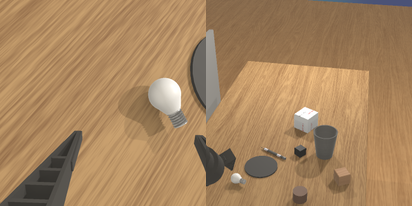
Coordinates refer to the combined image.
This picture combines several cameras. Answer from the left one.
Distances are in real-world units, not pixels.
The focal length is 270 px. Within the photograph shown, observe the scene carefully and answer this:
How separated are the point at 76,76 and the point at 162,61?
0.09m

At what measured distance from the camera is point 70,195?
0.21m

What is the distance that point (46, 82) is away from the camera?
217mm

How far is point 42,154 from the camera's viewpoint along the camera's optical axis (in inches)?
8.17

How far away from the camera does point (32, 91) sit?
21.2 cm

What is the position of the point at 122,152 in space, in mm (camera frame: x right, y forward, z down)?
(16, 228, 43)

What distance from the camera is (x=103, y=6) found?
0.24 meters

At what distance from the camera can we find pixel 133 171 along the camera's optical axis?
0.750 ft

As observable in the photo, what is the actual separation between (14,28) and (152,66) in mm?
124

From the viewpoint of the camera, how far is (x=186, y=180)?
0.801 feet

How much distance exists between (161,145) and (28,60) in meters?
0.14

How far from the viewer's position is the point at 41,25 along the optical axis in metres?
0.22

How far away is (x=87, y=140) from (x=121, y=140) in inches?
1.19

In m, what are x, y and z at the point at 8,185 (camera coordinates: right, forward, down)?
(-0.068, 0.197, 0.059)

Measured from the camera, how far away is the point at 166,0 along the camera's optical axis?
0.27 metres

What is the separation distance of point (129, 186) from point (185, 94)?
0.345 feet

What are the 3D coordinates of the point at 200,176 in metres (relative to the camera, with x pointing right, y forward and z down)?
(0.094, 0.250, 0.070)
